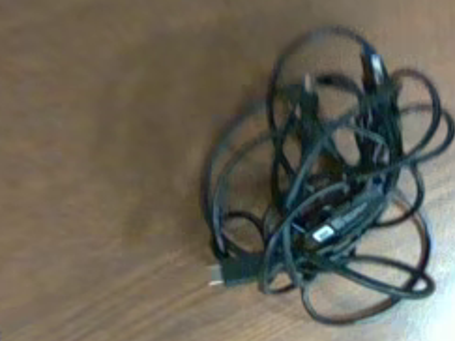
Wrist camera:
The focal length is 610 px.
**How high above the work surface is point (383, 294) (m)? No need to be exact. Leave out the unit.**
0.00

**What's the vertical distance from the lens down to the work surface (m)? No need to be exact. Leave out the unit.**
0.30

